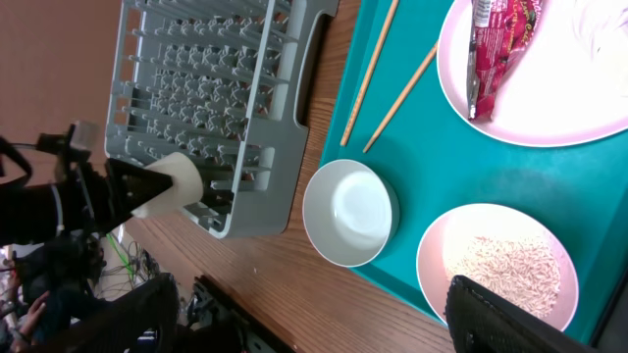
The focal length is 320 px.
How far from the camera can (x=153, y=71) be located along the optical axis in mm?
712

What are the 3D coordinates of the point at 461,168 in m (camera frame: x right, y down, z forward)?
(0.153, -0.007, 0.323)

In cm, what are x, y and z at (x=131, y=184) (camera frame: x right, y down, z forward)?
(-20.6, 1.1, 36.5)

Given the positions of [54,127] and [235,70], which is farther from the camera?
[54,127]

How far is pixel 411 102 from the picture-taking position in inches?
14.09

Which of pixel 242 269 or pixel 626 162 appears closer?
pixel 626 162

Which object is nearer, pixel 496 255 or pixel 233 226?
pixel 496 255

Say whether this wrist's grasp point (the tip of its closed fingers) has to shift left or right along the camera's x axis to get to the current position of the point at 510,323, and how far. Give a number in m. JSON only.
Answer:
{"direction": "right", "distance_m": 0.042}

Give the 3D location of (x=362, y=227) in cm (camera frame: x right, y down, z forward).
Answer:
(6.3, 6.5, 39.0)

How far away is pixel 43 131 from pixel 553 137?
910 millimetres

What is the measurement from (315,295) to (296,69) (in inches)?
12.21

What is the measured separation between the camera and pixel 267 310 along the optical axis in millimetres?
511

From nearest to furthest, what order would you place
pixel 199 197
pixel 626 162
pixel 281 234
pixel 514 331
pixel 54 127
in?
pixel 514 331, pixel 626 162, pixel 199 197, pixel 281 234, pixel 54 127

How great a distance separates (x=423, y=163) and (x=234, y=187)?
228 millimetres

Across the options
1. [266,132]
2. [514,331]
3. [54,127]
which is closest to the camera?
[514,331]

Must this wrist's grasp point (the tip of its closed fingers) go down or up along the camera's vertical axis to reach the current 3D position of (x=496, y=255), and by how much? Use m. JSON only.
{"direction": "down", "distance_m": 0.039}

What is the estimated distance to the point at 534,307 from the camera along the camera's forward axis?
26.6 cm

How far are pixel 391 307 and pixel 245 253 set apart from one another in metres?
0.27

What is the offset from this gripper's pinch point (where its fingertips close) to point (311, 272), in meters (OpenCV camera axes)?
(0.001, 0.103, 0.357)

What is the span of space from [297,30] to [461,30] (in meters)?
0.19

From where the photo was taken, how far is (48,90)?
68.8 cm

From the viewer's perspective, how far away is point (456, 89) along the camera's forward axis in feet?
1.05

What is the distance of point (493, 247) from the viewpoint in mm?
293

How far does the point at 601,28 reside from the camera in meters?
0.25

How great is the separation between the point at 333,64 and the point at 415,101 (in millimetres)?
135

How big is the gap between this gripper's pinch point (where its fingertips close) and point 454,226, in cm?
24.9

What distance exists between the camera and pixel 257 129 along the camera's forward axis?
0.40 meters
